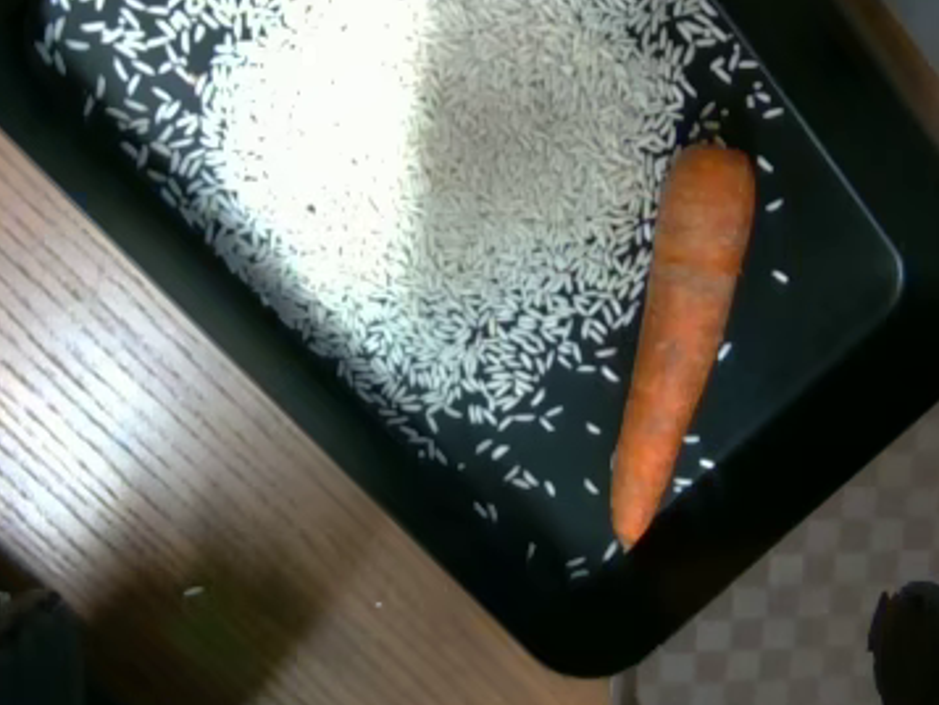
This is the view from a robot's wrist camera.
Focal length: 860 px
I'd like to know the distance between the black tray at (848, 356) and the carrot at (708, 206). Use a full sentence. The actual distance between the black tray at (848, 356) and the carrot at (708, 206) is close to 87 mm.
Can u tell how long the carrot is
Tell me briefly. The longest measurement of the carrot is around 131 mm.
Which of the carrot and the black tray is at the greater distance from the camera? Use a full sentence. Between the carrot and the black tray, the greater distance from the camera belongs to the black tray.
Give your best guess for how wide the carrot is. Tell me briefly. The carrot measures 23 mm across.
